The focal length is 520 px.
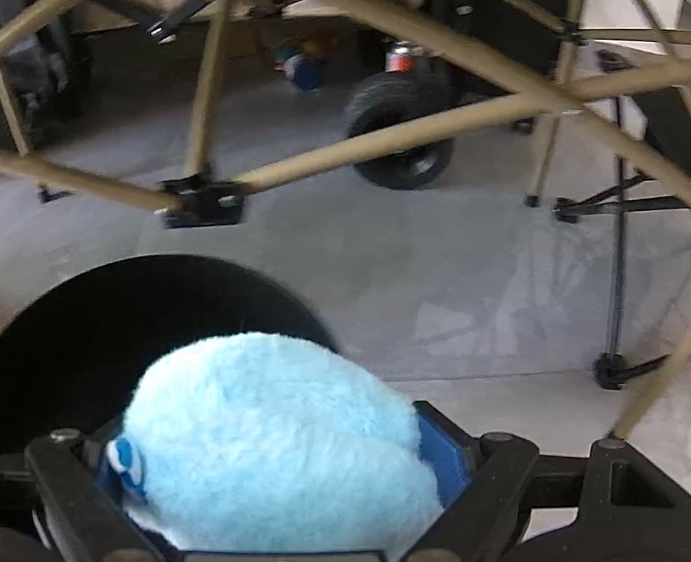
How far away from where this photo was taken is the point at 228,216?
0.29 meters

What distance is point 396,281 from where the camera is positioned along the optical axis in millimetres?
686

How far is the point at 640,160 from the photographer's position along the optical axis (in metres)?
0.26

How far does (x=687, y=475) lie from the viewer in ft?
1.61

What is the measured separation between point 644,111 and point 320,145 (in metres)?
0.56

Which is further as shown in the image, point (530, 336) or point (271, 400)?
point (530, 336)

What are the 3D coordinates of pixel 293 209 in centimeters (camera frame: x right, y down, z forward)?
(-7.8, -10.9, 78.1)

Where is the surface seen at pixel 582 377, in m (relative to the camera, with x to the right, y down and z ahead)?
(0.296, 0.117, 0.590)

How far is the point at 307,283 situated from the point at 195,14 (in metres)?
0.42

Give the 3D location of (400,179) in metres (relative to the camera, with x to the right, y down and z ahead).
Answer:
(0.086, -0.157, 0.796)

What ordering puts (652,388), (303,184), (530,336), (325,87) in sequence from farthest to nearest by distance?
(325,87), (303,184), (530,336), (652,388)

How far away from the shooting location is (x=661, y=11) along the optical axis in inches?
45.37

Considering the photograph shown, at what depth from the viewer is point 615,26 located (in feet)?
3.95

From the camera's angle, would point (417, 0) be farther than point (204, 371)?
Yes

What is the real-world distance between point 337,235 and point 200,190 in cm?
46.6

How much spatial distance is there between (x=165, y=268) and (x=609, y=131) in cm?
27.5

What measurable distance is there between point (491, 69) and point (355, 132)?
0.54m

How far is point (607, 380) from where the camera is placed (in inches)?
22.37

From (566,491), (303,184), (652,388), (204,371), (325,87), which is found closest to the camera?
(566,491)

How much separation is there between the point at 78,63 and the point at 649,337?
3.131 ft

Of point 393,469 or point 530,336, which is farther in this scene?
point 530,336

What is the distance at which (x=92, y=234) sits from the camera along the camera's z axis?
2.390 ft

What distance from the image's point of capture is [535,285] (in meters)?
0.69
